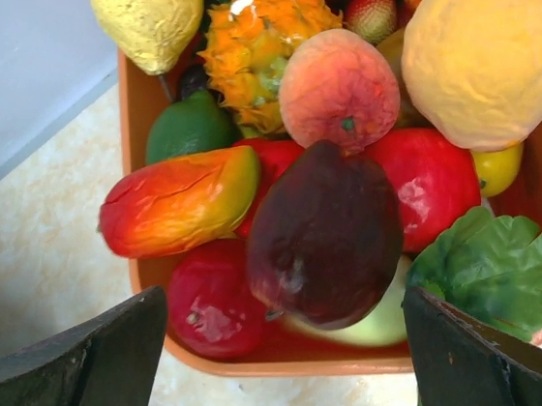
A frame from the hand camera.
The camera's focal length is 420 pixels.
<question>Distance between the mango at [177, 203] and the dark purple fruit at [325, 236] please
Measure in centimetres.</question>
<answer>Roughly 9.3 cm.</answer>
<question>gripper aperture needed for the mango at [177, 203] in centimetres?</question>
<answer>5.2 cm or so.</answer>
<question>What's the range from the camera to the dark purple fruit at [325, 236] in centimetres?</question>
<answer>Depth: 17.4 cm.</answer>
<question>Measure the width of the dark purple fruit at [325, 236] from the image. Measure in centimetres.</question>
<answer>My estimate is 6.7 cm.</answer>
